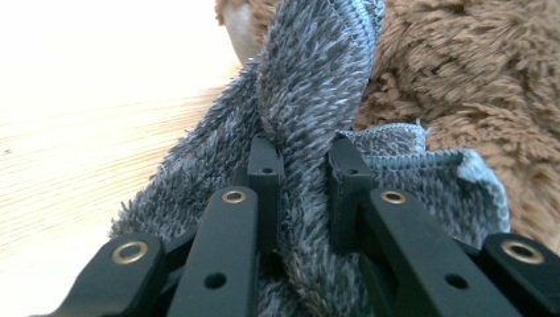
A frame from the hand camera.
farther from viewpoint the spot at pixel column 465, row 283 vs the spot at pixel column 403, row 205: The spot at pixel column 403, row 205
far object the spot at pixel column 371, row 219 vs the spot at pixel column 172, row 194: The spot at pixel column 172, row 194
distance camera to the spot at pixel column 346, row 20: 9.1 centimetres
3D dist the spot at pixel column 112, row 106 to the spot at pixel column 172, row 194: 11.4 centimetres
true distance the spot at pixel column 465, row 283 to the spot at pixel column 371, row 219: 2.5 centimetres
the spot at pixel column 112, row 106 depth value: 18.3 centimetres
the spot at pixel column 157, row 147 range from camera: 17.4 centimetres
